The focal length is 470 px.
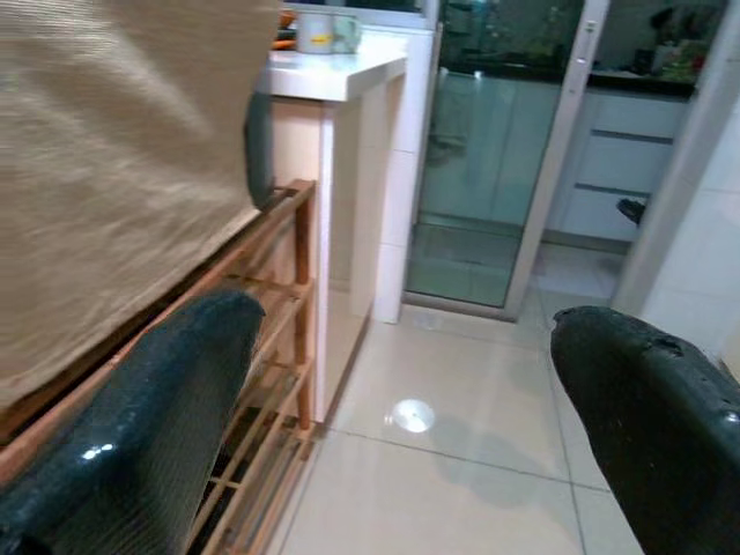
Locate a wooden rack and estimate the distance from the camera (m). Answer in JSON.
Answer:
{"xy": [273, 348], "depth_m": 0.752}

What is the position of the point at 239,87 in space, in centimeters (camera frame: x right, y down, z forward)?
(-12.3, -17.6, 44.4)

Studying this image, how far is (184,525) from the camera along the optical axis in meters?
0.072

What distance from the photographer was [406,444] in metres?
0.992

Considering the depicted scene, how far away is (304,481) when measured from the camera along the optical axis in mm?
909

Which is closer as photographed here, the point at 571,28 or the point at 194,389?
the point at 194,389

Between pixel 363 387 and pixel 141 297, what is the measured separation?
0.801 meters

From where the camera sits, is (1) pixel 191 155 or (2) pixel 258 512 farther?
(2) pixel 258 512

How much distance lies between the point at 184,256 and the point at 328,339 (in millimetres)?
501

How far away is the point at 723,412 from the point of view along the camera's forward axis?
0.061 meters

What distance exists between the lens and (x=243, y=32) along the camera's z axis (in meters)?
0.406

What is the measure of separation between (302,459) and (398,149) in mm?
710

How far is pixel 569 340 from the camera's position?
0.314ft

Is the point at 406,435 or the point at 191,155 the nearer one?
the point at 191,155

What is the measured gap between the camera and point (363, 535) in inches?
32.96

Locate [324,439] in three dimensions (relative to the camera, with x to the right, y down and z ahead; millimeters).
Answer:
(-94, 356, 986)

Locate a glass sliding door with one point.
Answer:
[486, 197]

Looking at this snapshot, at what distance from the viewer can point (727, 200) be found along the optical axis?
1.006m

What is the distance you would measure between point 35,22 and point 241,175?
9.66 inches
